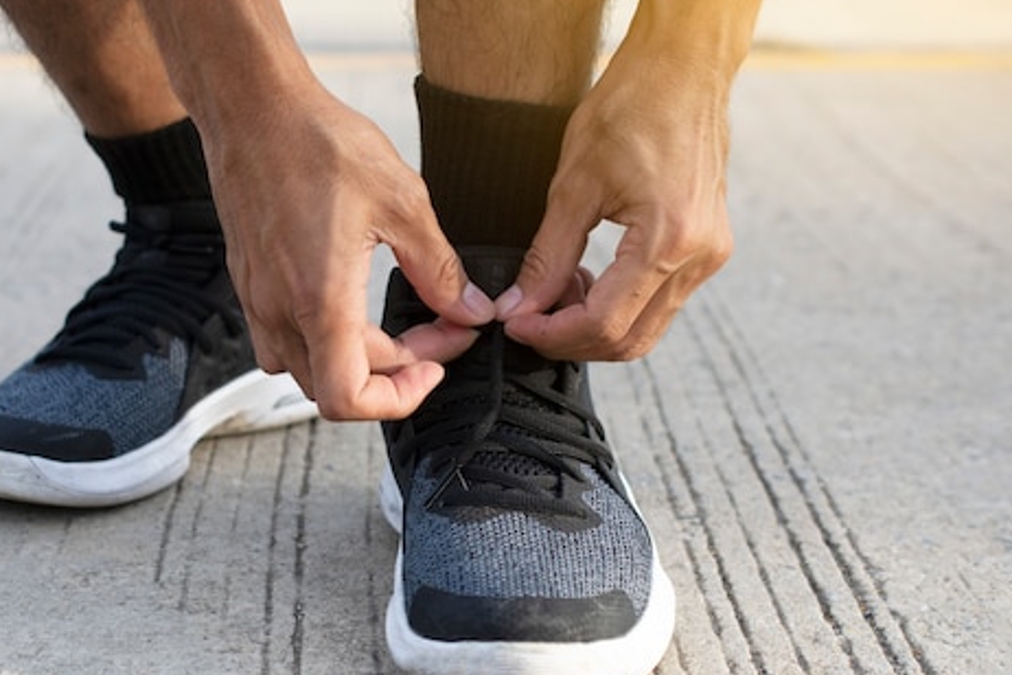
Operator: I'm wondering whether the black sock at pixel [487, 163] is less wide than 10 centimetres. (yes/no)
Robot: yes
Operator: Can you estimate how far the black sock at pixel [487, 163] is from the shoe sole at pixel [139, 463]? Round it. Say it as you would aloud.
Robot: twenty-two centimetres
